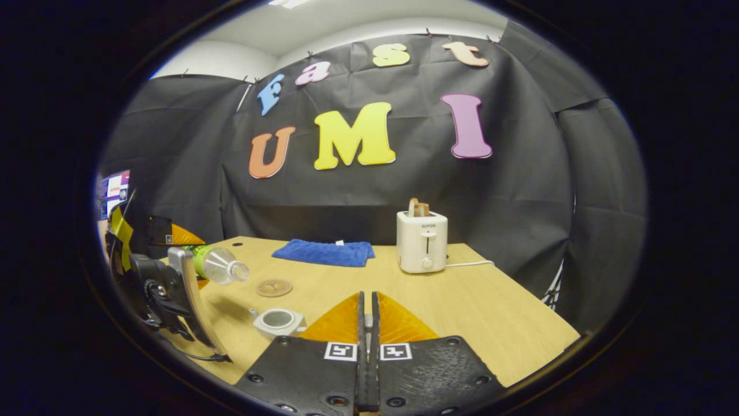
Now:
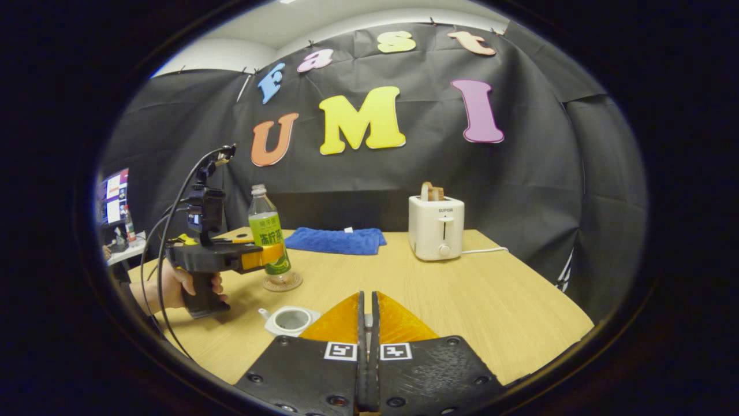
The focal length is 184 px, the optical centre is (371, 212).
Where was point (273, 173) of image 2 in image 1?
[270, 186]
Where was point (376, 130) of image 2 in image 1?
[367, 146]
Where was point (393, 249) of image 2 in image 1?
[380, 261]
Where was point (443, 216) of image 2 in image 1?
[426, 231]
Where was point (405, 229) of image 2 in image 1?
[393, 243]
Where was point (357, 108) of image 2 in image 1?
[350, 124]
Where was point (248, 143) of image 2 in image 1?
[246, 154]
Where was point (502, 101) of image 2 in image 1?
[491, 114]
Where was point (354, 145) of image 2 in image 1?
[347, 161]
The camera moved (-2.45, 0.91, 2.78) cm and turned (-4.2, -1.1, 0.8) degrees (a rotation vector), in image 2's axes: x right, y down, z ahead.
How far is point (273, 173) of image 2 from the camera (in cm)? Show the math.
Same point in image 1: (270, 186)
Lens distortion: too large to triangulate
Estimated depth: about 78.0 cm
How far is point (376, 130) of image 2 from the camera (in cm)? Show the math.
Same point in image 1: (367, 146)
Lens distortion: too large to triangulate
Estimated depth: about 63.7 cm
